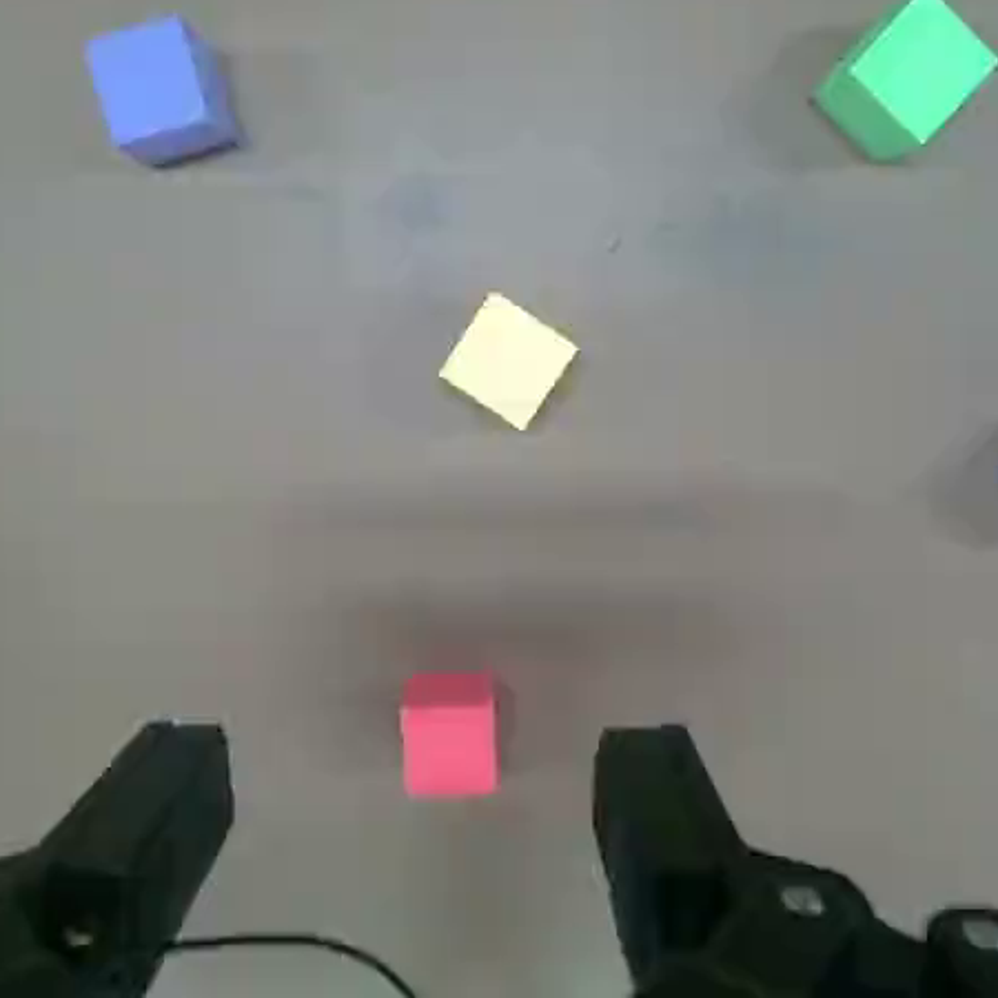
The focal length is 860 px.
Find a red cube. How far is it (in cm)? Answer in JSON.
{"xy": [449, 735], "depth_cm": 55.4}
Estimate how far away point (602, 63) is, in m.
0.540
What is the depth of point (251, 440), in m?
0.585
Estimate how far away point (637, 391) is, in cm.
57.2
